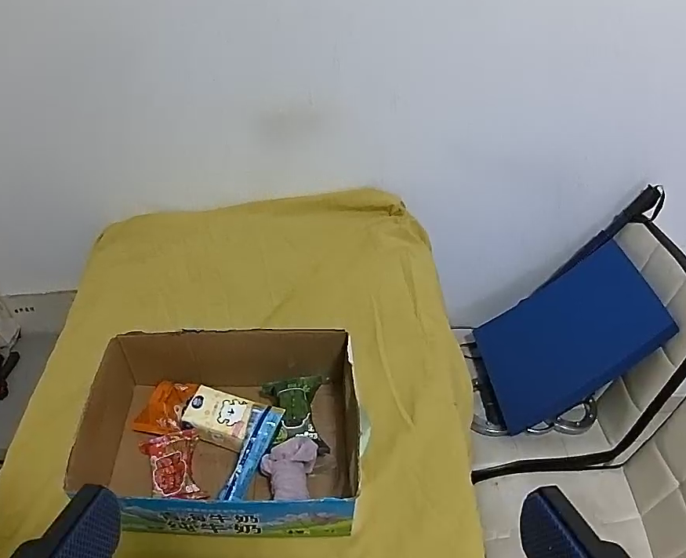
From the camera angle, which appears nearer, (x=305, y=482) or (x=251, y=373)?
(x=305, y=482)

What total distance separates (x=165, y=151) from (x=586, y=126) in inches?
34.83

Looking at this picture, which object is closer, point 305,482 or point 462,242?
point 305,482

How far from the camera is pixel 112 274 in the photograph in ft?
2.941

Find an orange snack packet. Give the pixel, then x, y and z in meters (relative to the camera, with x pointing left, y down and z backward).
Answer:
[162, 407], at (0.243, 0.168, -0.601)

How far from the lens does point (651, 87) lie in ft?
2.734

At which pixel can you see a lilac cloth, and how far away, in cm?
(292, 468), 53.1 cm

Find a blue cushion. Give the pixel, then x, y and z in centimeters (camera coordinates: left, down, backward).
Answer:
(574, 344), at (-50.2, 12.8, -95.6)

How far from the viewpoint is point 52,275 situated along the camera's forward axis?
3.630 ft

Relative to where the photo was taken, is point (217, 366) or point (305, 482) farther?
point (217, 366)

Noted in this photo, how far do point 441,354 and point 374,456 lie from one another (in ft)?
0.728

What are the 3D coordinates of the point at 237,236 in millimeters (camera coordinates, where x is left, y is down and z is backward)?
(210, -88, -960)

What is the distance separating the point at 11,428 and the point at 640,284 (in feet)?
4.905

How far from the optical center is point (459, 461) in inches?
23.77

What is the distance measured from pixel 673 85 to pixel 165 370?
1.154 m

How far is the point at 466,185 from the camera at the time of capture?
3.309 ft

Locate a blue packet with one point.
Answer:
(254, 454)

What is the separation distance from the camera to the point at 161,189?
989mm

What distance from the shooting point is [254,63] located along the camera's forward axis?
0.836 meters

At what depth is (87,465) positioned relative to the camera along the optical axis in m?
0.496

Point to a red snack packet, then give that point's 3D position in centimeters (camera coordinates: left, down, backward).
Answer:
[172, 470], at (21.4, 23.5, -54.3)

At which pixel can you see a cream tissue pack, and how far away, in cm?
(219,417), 59.5 cm

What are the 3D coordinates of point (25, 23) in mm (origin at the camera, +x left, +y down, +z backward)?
(611, -541, -712)
